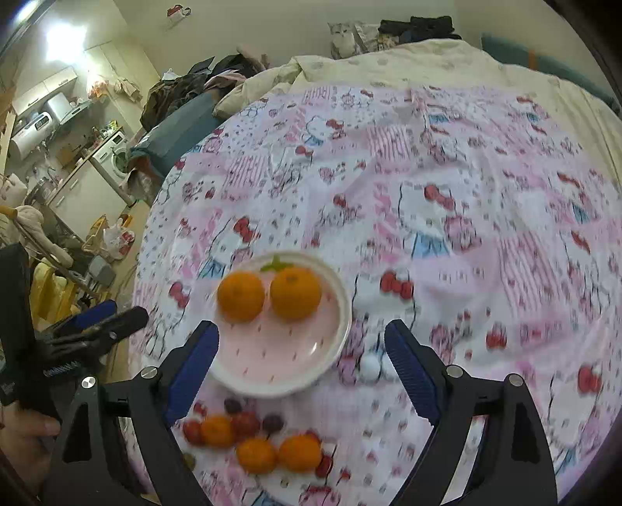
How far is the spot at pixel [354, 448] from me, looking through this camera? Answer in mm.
I'd estimate 175 millimeters.

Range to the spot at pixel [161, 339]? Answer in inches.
It's 12.0 inches away.

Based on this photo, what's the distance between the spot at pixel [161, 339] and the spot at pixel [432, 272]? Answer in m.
I get 0.385 meters.

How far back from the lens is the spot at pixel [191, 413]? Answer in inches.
It's roughly 9.8 inches from the lens.

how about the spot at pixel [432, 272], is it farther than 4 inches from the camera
yes

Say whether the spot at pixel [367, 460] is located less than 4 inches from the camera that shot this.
no

